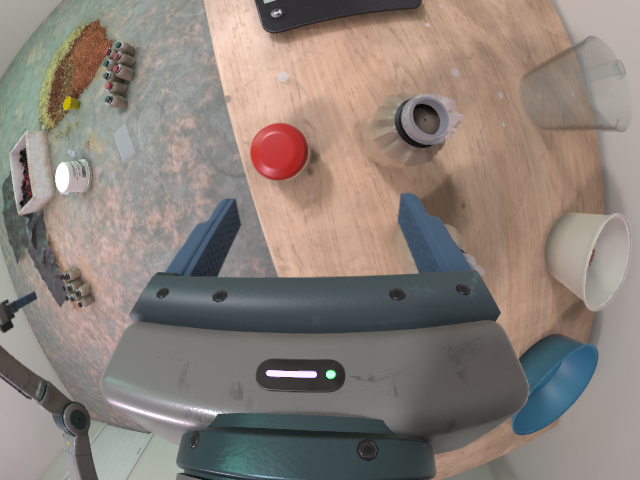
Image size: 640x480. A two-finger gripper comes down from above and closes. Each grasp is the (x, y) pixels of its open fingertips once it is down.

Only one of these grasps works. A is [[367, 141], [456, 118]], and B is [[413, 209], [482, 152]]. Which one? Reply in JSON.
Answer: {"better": "A", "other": "misses"}

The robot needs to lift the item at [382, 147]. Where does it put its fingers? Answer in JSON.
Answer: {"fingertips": [[409, 169], [420, 84]]}

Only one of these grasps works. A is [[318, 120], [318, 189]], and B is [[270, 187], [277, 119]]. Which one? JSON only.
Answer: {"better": "B", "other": "slips"}

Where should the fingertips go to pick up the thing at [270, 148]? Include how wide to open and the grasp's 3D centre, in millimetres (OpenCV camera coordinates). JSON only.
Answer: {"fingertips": [[265, 186], [299, 120]], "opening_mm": 83, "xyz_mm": [-42, -96, 285]}

